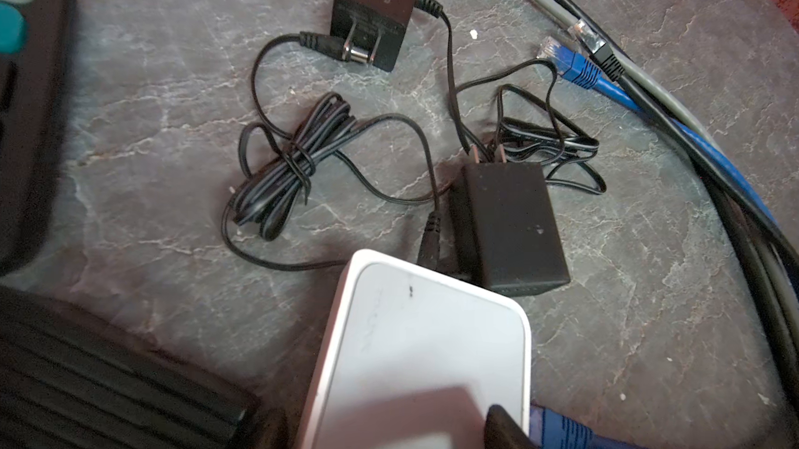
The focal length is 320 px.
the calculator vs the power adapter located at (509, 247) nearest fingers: The power adapter
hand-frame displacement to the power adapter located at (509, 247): Right 47 mm, up 34 mm and forward 44 mm
